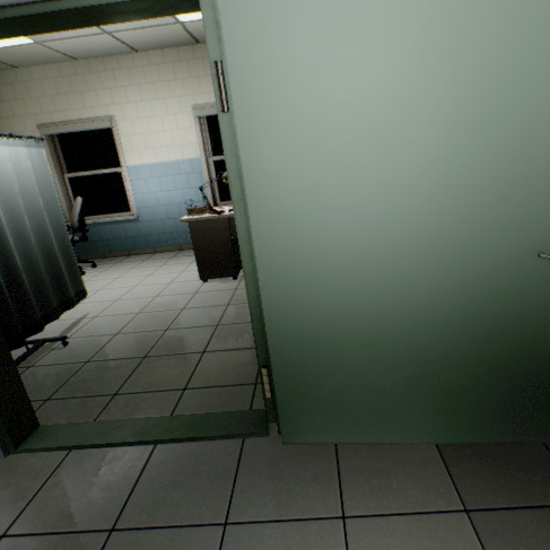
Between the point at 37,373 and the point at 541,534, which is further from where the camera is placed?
the point at 37,373

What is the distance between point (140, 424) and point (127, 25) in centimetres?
504

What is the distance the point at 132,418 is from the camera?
227 cm

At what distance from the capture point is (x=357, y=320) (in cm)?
159

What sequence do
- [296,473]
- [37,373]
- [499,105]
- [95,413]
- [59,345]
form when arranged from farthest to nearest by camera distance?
1. [59,345]
2. [37,373]
3. [95,413]
4. [296,473]
5. [499,105]

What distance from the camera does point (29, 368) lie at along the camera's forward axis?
10.4 ft

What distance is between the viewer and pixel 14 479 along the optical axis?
197cm

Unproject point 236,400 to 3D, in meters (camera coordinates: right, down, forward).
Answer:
(-0.24, 0.81, 2.34)

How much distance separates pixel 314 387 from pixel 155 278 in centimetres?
410

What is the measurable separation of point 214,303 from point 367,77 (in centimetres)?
313

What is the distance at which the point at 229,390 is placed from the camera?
8.07 ft

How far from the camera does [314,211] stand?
1.47 m

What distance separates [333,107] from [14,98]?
23.7 feet

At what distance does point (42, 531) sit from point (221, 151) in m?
5.91

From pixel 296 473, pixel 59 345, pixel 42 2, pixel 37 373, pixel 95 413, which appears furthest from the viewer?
pixel 59 345

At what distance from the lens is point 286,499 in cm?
161

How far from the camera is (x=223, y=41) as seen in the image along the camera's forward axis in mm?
1334

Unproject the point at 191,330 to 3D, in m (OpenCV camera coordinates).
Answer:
(-0.78, 0.52, 3.46)

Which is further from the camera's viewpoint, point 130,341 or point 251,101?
point 130,341

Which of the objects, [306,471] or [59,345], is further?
[59,345]

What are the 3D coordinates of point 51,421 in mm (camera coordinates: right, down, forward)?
(-1431, 947, 2407)

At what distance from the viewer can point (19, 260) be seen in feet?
10.8

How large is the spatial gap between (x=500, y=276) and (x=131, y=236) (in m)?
6.65
